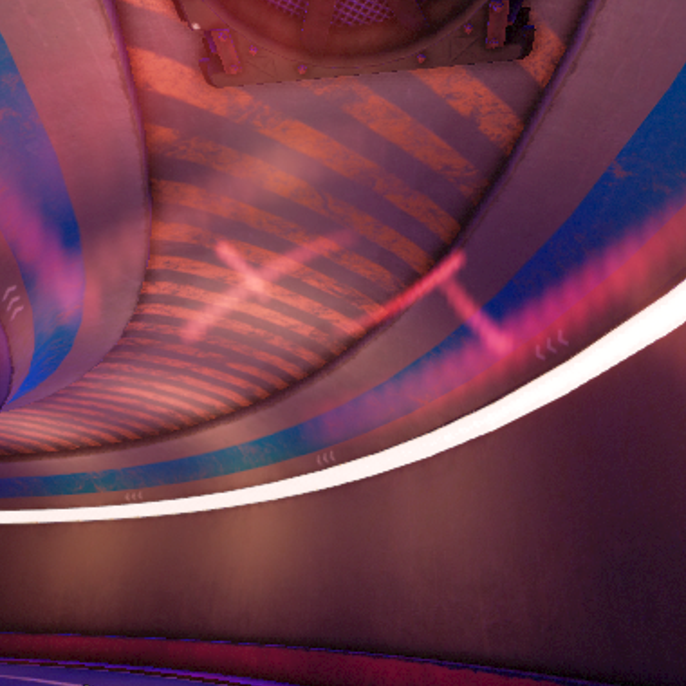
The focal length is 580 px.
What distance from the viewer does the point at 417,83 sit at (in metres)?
11.3

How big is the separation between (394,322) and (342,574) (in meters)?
12.0

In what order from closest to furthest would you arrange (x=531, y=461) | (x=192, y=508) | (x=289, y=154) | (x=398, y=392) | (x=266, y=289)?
(x=289, y=154) < (x=531, y=461) < (x=266, y=289) < (x=398, y=392) < (x=192, y=508)

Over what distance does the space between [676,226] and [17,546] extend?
43.2m

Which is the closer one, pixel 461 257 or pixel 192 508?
pixel 461 257

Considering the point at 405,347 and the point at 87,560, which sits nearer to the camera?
the point at 405,347

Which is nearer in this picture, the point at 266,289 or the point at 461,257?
the point at 461,257

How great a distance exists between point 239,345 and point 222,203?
375 inches

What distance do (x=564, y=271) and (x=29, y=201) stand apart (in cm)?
1211

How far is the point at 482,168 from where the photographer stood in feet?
43.0

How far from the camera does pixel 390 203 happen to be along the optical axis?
1478 centimetres

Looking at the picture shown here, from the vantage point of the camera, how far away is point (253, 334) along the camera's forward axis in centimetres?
2256

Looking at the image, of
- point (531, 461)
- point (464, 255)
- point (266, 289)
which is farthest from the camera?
point (266, 289)

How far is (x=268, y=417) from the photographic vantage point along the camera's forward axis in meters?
28.2

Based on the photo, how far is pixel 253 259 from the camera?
1750cm

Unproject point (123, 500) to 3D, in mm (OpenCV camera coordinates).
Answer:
(-13844, 9754, 37566)

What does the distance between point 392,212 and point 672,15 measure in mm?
7835

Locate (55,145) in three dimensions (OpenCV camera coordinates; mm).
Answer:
(-5556, -3850, 10832)

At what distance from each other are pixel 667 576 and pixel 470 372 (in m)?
8.28

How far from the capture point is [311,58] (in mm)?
9678

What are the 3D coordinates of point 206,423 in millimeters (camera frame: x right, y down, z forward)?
(-7260, 4115, 31314)

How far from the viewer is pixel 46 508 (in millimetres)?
39930

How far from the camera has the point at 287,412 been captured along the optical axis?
27181mm
